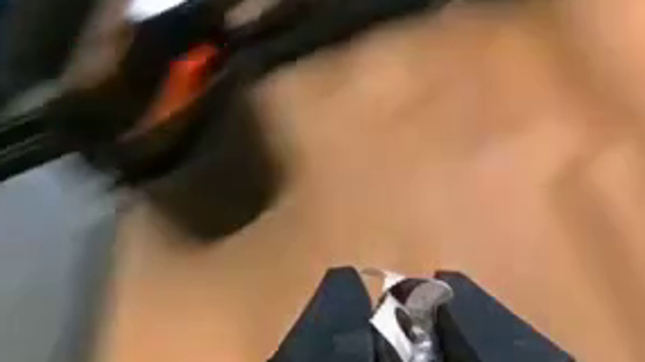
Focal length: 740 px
Distance to point 336,102 exceeds distance to point 207,295 by how much (centimeters)?
Answer: About 9.2 centimeters.
Determine whether point 587,102 is positioned at a distance of less than 23 centimeters from the camera.
Answer: No.
Could you tell me how far apart point 542,93 and point 69,125 really are (centimeters)?
Answer: About 31.9 centimeters.
Which is the more distant of point 403,114 and point 213,345?
Answer: Point 403,114.
depth from camera for point 69,125
[centimeters]
Answer: About 48.9 centimeters.
What's the 3D distance point 336,102 to point 207,295 (centimeters)?
Answer: About 18.7 centimeters.
